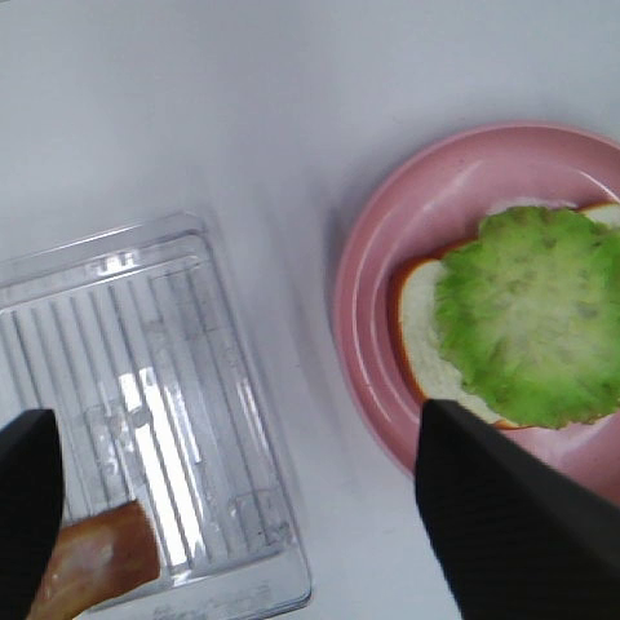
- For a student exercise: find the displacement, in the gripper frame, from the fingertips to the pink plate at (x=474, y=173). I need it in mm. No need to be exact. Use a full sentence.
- The arm brings its fingertips to the pink plate at (x=474, y=173) by translating the gripper 136 millimetres right, 3 millimetres up and 249 millimetres forward.
